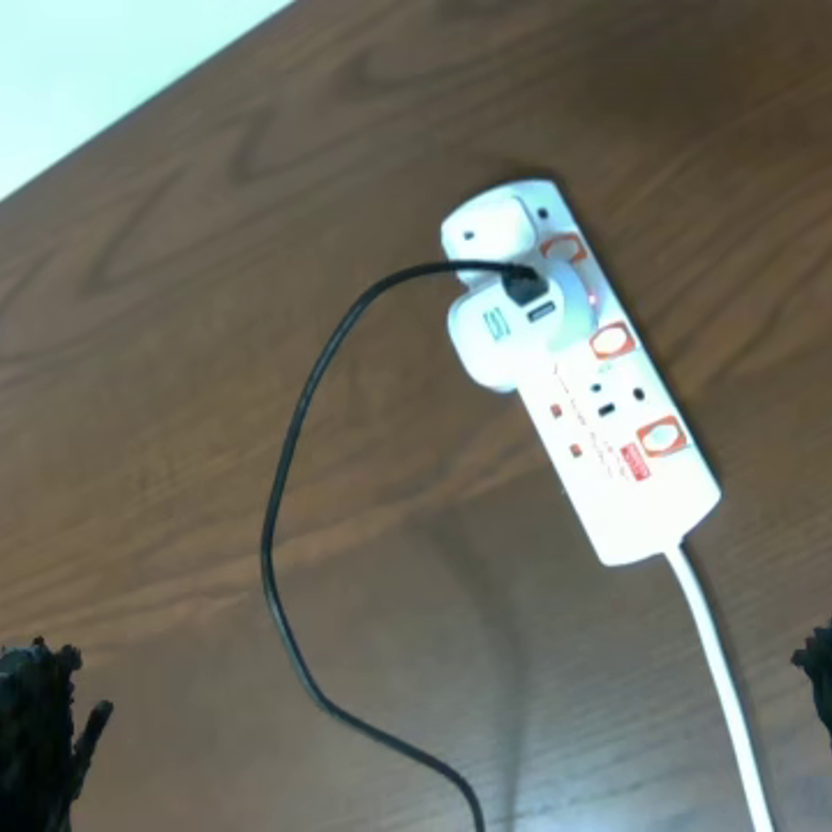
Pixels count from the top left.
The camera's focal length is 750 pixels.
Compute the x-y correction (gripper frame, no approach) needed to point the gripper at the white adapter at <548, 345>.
right 0.061 m, then down 0.048 m
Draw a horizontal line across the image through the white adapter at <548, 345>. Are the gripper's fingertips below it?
yes
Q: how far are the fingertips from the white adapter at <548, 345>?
about 0.277 m
